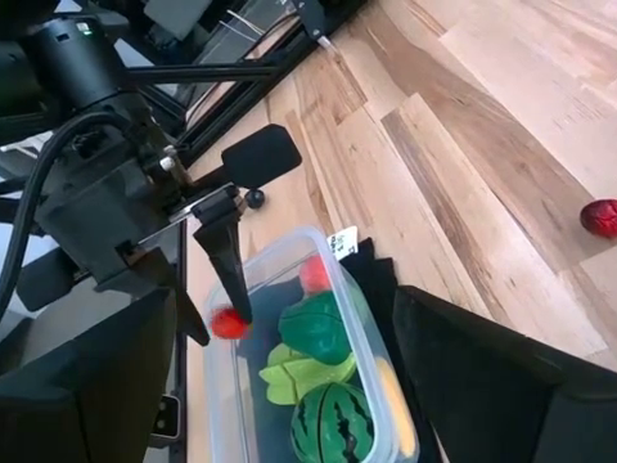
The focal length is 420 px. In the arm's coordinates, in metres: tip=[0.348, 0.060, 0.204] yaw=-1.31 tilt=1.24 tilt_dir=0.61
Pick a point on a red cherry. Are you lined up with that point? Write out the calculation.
Red cherry: pixel (230, 328)
Where the gripper would land if lowered vertically: (550, 455)
Error right in the picture ≈ -0.106 m
Error up in the picture ≈ 0.064 m
Picture right, in the arm's axes = (cos(yaw), sin(yaw)) = (cos(-1.31), sin(-1.31)) = (0.258, -0.966)
Picture up, in the arm's axes = (-sin(yaw), cos(yaw)) = (0.966, 0.258)
Move = error right · picture right + error up · picture up = -0.106 · (0.258, -0.966) + 0.064 · (0.966, 0.258) = (0.034, 0.119) m
Goal = tip + move = (0.348, 0.060) + (0.034, 0.119) = (0.382, 0.179) m
Distance to move = √(0.034² + 0.119²) = 0.124 m
Lined up (within 0.02 m)? 0.124 ≥ 0.02, so no
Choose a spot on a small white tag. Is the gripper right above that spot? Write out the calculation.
Small white tag: pixel (343, 238)
Where the gripper would land if lowered vertically: (550, 455)
Error right in the picture ≈ -0.087 m
Error up in the picture ≈ 0.195 m
Picture right, in the arm's axes = (cos(yaw), sin(yaw)) = (cos(-1.31), sin(-1.31)) = (0.258, -0.966)
Picture up, in the arm's axes = (-sin(yaw), cos(yaw)) = (0.966, 0.258)
Move = error right · picture right + error up · picture up = -0.087 · (0.258, -0.966) + 0.195 · (0.966, 0.258) = (0.166, 0.134) m
Goal = tip + move = (0.348, 0.060) + (0.166, 0.134) = (0.514, 0.194) m
Distance to move = √(0.166² + 0.134²) = 0.213 m
Lined up (within 0.02 m)? 0.213 ≥ 0.02, so no
